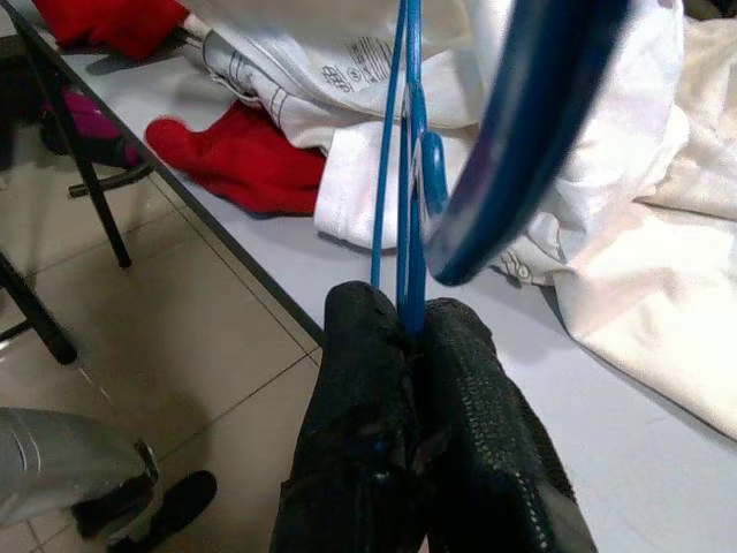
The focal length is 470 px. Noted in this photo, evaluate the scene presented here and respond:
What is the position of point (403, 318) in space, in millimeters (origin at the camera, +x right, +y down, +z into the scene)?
(7, 9, 88)

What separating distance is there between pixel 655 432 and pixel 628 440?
0.02m

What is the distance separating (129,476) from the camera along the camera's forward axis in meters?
0.54

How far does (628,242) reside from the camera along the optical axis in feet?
0.86

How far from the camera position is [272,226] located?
283 mm

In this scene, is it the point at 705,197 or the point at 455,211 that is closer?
the point at 455,211

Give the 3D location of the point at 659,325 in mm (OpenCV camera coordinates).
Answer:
(163, 28, 253)

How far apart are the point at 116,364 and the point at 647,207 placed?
102.0cm

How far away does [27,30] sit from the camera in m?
0.42

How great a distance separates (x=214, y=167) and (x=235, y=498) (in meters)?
0.77

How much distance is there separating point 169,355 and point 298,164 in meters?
0.86

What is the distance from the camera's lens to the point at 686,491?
214 millimetres

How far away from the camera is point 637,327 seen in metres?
0.25

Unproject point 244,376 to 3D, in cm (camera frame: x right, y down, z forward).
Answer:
(-26.5, 22.0, 99.2)

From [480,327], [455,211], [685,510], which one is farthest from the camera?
[685,510]

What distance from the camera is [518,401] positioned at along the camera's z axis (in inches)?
2.63

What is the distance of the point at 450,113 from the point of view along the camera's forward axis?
9.97 inches

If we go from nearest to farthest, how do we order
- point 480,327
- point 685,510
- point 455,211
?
point 455,211, point 480,327, point 685,510

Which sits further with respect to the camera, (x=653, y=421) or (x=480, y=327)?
(x=653, y=421)

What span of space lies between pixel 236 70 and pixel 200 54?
0.486ft

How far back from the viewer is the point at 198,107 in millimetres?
350

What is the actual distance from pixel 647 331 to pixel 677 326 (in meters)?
0.02

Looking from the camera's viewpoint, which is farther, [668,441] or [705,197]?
[705,197]
